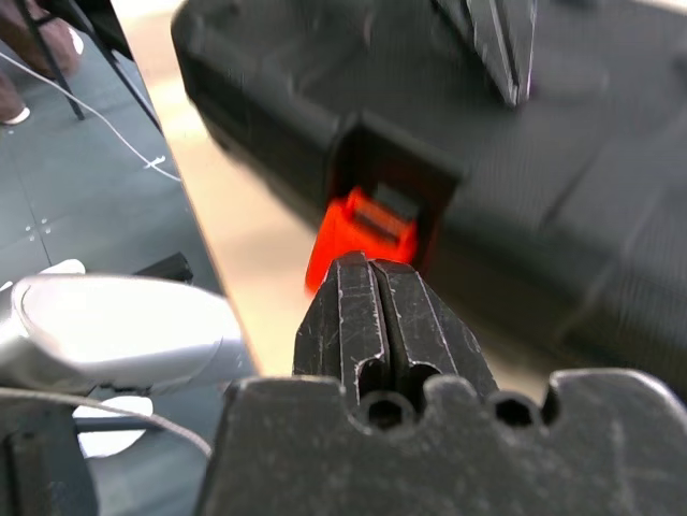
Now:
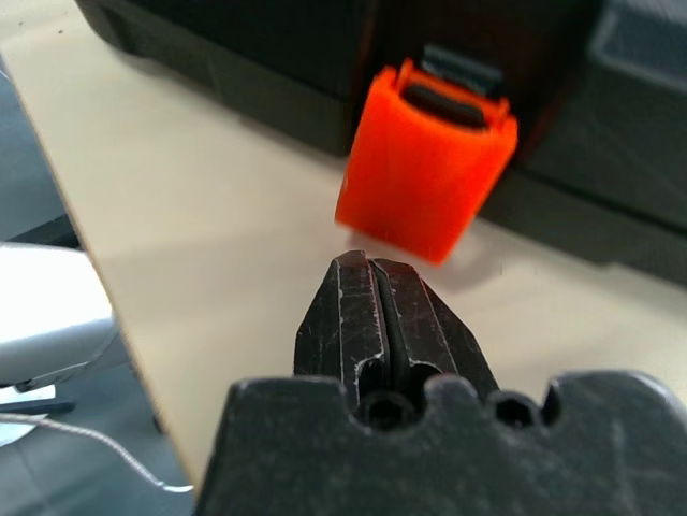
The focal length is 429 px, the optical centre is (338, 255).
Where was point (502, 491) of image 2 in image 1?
on the gripper
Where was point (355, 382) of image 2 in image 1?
on the gripper
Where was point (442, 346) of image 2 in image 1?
on the gripper
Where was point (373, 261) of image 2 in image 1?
on the gripper
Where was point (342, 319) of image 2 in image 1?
on the gripper
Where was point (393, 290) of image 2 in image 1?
on the gripper
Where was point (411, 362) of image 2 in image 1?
on the gripper
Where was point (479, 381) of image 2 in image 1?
on the gripper
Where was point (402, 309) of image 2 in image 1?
on the gripper
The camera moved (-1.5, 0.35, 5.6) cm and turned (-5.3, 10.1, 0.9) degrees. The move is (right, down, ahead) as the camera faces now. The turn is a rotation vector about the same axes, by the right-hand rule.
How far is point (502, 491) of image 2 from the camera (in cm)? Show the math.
Match in image 1: it moves with the camera, so can't triangulate
Estimated depth ≈ 4.4 cm
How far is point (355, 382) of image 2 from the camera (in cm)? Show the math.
Match in image 1: it moves with the camera, so can't triangulate
Estimated depth ≈ 5.9 cm
